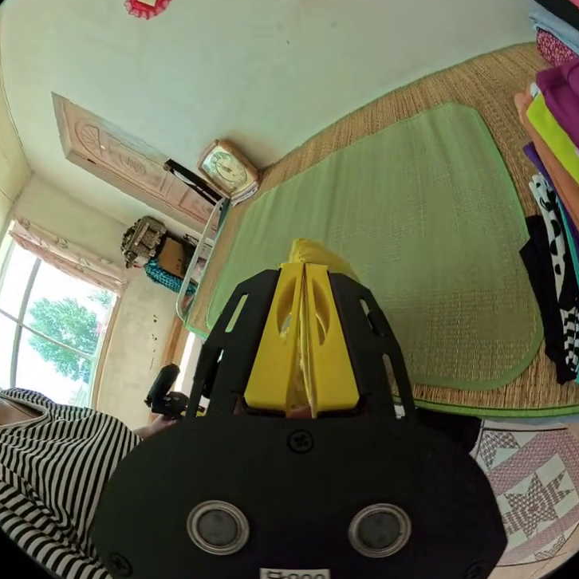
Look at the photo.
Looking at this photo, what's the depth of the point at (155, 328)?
3.38 m
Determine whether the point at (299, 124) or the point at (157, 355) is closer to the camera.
the point at (299, 124)
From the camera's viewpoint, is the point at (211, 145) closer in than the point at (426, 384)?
nope
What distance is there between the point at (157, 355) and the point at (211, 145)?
3.48 m
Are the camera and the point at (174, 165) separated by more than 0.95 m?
yep
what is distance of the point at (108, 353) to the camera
2.88 m
